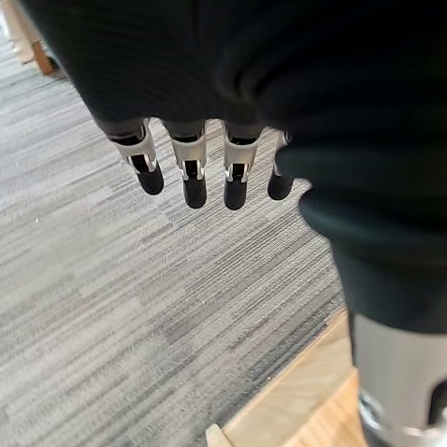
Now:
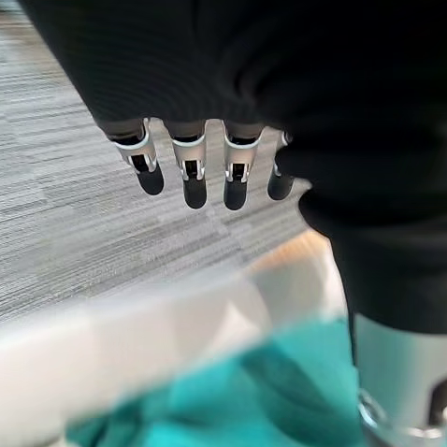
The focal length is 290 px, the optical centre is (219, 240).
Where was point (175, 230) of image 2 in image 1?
[289, 225]
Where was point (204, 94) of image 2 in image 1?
on the gripper
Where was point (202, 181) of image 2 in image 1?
on the gripper
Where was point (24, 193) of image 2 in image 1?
[161, 220]
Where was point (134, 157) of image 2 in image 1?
on the gripper
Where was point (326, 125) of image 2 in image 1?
on the gripper
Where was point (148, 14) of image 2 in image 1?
on the gripper
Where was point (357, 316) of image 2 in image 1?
on the gripper
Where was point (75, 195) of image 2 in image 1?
[198, 213]
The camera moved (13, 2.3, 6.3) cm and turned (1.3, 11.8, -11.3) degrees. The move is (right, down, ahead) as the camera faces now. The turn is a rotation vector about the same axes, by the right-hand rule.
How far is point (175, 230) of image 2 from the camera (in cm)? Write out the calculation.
Match in image 1: (289, 225)
Lens distortion: small
With the camera's turn undone = (289, 225) rotated by (-1.3, -11.8, 11.3) degrees = (229, 240)
Shift in x = 229 - 175 = 54 px
Pixels from centre = 229 - 219 = 10 px
Depth = (focal length * move right - pixels from centre * move ahead) / shift = (290 * 13 - 10 * 6.3) / 54 = (3770 - 63) / 54 = 3707 / 54 = 68.6 cm
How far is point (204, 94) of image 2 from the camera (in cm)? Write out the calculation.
Match in image 1: it moves with the camera, so can't triangulate
Depth: about 7.1 cm
